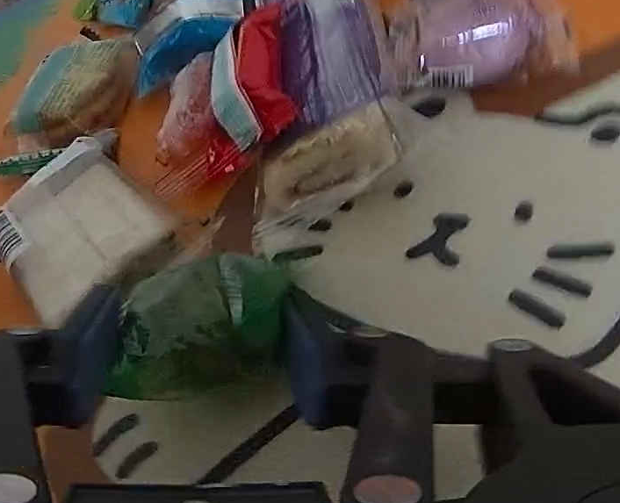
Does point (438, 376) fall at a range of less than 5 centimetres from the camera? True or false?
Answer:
False
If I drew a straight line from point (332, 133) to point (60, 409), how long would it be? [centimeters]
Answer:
11.5 centimetres
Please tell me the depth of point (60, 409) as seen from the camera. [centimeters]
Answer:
9.1 centimetres
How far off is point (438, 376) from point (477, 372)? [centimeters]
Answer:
0.6 centimetres
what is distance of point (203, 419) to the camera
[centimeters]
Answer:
17.0 centimetres
